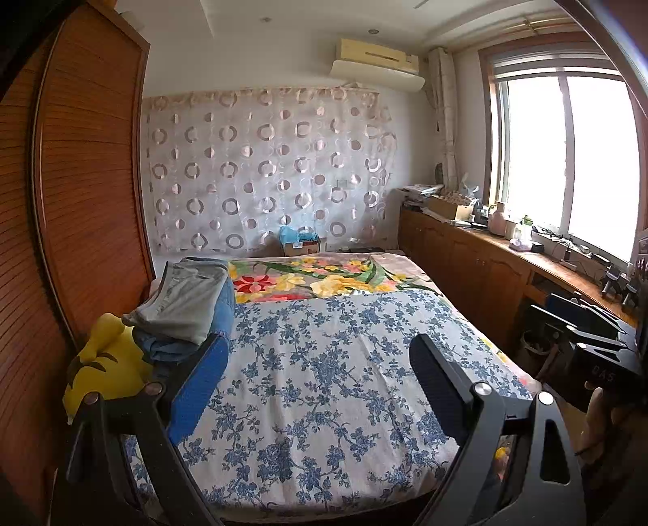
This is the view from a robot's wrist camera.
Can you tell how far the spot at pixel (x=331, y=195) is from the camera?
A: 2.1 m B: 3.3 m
A

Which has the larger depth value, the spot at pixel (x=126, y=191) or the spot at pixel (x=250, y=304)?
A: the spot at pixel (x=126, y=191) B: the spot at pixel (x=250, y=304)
A

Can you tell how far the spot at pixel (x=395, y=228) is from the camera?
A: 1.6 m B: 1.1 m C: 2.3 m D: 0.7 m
C

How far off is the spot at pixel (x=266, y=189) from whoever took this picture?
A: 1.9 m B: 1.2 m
A

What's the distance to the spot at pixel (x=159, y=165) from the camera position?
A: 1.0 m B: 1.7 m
B

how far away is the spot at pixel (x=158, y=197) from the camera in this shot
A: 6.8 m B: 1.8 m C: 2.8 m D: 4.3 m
B

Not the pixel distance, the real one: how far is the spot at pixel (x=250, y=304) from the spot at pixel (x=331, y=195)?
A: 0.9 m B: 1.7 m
B

